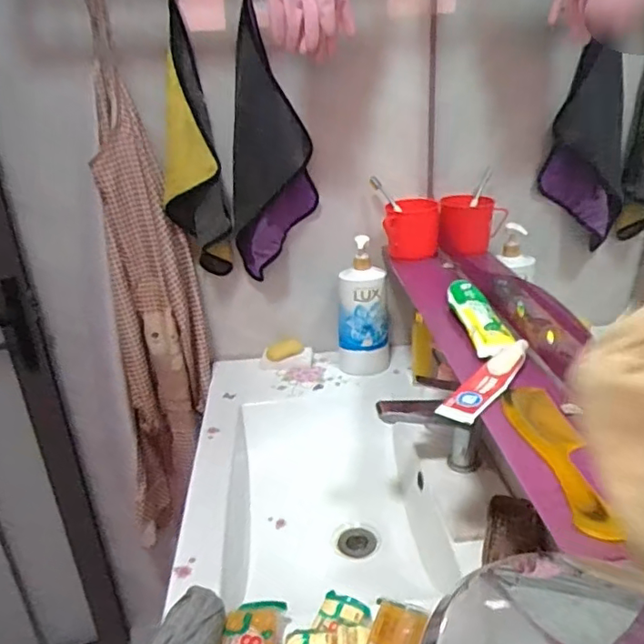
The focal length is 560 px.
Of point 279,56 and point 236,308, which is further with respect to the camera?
point 236,308

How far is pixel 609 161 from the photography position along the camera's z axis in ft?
3.513

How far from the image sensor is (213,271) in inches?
43.77

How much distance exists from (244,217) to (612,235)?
0.745 metres

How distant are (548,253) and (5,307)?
3.517 ft

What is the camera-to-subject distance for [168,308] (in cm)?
106.8

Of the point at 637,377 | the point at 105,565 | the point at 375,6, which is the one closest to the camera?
the point at 637,377

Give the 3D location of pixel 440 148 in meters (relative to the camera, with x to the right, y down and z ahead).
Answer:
(0.223, -0.326, 1.060)

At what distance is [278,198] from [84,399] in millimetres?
643

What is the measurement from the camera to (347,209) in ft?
3.638

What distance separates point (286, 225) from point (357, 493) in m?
0.516

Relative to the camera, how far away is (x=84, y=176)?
1.155 metres

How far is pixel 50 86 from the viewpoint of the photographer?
1069 mm

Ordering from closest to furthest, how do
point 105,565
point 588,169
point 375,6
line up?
point 375,6 → point 588,169 → point 105,565

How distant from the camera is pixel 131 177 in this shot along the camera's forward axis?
1001mm

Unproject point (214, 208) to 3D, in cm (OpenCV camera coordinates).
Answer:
(-20.1, -21.1, 104.9)

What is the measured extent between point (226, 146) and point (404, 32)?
37.0 centimetres

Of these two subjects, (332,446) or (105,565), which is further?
(105,565)

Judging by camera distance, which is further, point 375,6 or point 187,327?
point 187,327

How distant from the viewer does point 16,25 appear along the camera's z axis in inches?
39.80

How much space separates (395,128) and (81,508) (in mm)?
1127

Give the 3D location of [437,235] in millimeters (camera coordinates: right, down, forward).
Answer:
(209, -157, 1016)

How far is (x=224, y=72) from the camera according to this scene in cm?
100.6
